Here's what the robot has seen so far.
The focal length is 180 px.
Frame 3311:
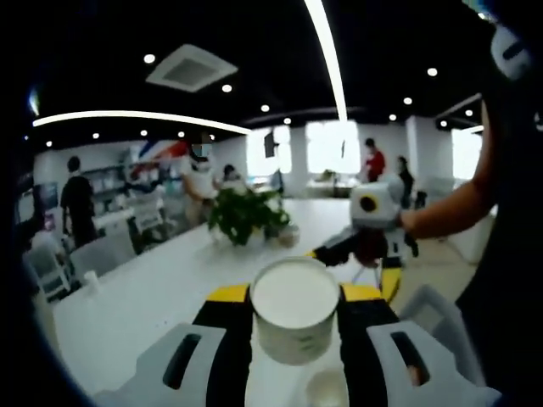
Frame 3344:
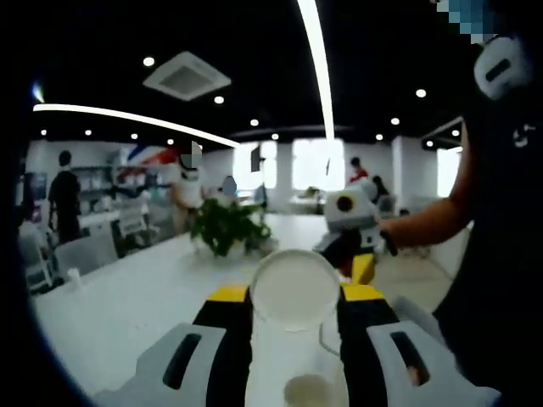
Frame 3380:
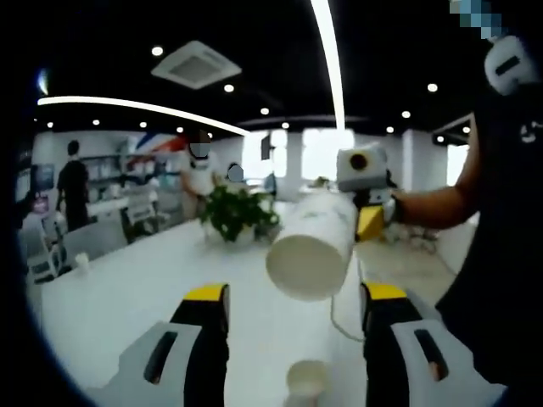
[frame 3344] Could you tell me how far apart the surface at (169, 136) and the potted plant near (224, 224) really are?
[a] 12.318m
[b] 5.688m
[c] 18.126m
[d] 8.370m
b
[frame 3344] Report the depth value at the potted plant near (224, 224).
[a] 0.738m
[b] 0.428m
a
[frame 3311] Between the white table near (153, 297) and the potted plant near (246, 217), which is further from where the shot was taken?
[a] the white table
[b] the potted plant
b
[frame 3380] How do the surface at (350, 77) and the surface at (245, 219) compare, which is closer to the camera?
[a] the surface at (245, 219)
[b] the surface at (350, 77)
a
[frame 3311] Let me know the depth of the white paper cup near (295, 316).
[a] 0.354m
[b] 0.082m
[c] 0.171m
b
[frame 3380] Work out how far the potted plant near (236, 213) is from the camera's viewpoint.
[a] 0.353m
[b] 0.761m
b
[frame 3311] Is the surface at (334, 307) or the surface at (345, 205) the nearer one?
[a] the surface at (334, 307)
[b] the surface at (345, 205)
a
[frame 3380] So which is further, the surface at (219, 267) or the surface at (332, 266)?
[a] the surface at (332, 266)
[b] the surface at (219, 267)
b
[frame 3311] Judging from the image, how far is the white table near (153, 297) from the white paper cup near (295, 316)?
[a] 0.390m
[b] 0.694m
b
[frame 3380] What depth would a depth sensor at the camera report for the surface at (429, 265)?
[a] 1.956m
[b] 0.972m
a
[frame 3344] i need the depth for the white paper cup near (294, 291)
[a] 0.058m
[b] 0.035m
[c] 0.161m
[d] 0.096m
d
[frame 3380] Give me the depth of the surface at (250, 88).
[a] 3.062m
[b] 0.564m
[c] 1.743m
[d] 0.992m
a
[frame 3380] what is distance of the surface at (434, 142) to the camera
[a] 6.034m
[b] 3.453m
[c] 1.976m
b
